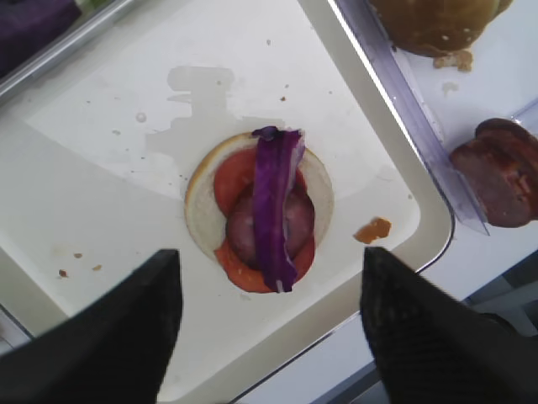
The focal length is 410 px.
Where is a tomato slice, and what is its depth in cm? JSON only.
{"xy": [234, 176], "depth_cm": 23.8}
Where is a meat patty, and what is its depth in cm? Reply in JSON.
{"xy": [299, 214], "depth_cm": 23.0}
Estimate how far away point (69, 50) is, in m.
0.221
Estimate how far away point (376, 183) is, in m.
0.276
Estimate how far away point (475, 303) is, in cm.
46.3
